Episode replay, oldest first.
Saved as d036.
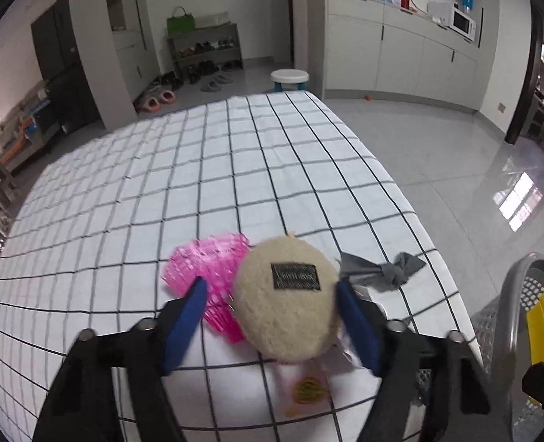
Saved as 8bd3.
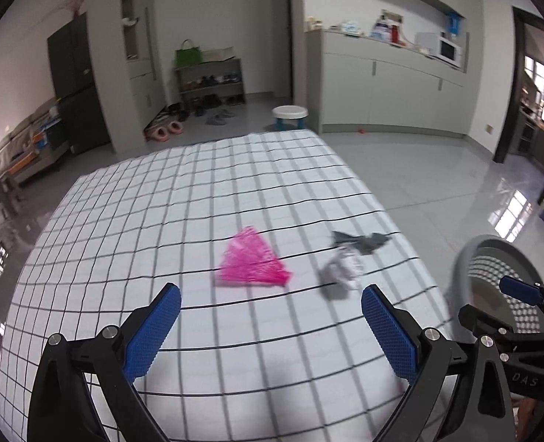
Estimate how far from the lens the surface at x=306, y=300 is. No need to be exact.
22 cm.

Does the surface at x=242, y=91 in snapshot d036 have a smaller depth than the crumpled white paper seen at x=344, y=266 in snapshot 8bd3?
No.

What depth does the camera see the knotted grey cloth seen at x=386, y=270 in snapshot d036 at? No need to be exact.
15 cm.

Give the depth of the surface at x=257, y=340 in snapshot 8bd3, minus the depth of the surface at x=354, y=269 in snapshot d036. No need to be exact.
3 cm.

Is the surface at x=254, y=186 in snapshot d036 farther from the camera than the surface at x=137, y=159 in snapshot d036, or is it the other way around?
The surface at x=137, y=159 in snapshot d036.

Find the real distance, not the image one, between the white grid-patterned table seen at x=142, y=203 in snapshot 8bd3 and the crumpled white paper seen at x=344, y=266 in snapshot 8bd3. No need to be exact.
34 cm.

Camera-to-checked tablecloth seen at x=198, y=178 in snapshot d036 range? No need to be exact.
25 cm.

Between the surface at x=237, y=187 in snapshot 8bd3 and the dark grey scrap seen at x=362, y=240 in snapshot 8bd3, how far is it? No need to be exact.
22 cm.

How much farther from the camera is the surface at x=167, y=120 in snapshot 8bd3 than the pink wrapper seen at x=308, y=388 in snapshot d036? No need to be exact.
200 cm.

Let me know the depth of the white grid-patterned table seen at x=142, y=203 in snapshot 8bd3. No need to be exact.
35 cm.

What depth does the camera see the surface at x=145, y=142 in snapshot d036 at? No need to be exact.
32 cm.

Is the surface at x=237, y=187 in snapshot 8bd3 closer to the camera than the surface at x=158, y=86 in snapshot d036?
Yes.

